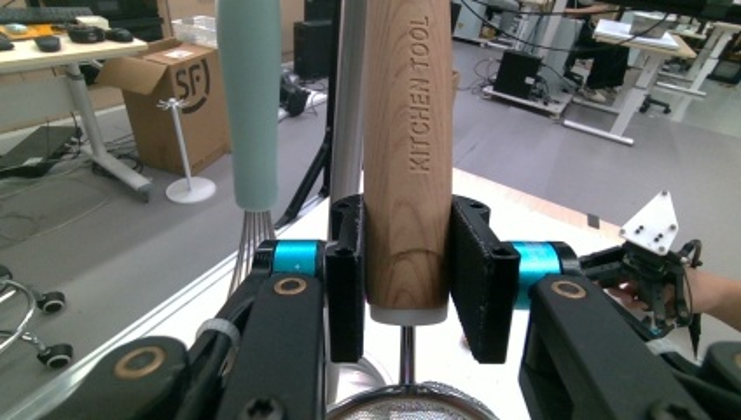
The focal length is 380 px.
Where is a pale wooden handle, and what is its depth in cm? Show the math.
Location: (408, 153)
Edge pixels: (364, 156), (451, 156)
Apparent size = 451 - 364 = 87 px
Real size ~ 2.4 cm
Depth = focal length * real size / apparent size = 380 * 2.4 / 87 = 10.5 cm
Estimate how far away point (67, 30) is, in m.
1.343
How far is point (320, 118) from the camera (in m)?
2.530
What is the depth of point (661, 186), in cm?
209.7
